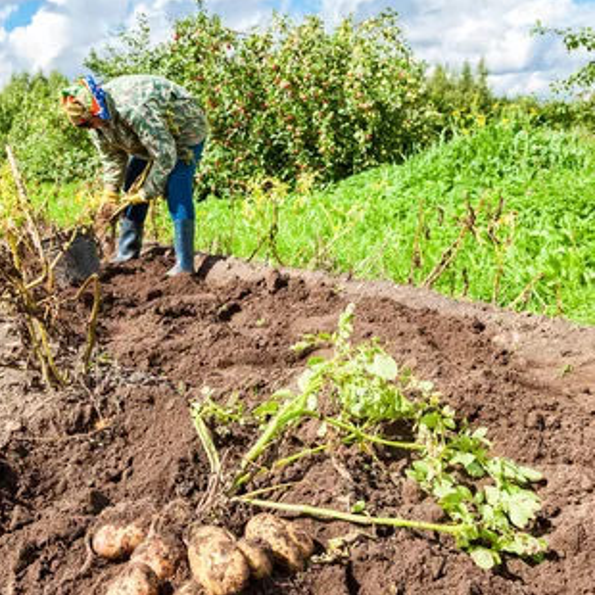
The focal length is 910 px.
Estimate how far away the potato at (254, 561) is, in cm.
207.4
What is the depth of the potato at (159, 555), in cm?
209.6
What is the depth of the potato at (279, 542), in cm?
217.4
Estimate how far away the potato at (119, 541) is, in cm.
222.7
